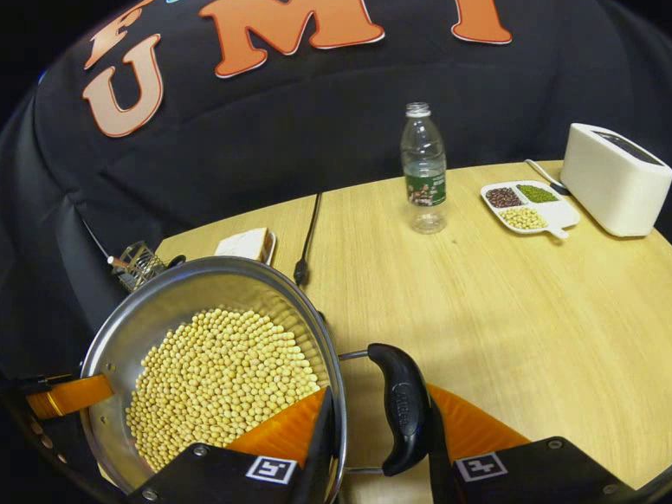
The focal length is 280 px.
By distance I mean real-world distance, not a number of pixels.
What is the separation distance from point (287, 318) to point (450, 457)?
0.161 metres

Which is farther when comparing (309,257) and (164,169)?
(164,169)

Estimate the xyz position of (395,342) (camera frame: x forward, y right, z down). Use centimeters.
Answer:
(28.7, 6.4, 11.3)

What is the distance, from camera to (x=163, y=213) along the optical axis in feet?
2.351

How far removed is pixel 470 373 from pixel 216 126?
0.694m

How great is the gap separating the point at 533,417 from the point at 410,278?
9.73 inches

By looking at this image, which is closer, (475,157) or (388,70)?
(388,70)

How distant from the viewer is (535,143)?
0.524 meters

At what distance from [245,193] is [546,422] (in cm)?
75.2

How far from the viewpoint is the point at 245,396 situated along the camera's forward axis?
0.603 ft

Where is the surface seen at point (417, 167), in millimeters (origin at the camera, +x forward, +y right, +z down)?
(344, 106, -130)

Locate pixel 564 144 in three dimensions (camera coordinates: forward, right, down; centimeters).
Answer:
(50.4, 59.3, -35.0)

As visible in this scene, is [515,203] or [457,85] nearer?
[515,203]

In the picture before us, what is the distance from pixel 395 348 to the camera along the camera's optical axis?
0.134 meters

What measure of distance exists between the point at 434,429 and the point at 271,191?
66.2cm

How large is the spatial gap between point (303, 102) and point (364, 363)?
0.550 meters

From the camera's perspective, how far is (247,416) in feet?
0.550

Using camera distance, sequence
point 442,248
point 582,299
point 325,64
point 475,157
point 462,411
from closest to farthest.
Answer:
point 462,411 → point 582,299 → point 442,248 → point 325,64 → point 475,157

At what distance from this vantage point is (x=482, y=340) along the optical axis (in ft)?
0.835

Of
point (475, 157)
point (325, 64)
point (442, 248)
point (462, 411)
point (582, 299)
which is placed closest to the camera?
point (462, 411)

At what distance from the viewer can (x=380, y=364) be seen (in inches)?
5.09

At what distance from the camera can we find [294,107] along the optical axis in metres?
0.512

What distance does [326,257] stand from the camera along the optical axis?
0.431m
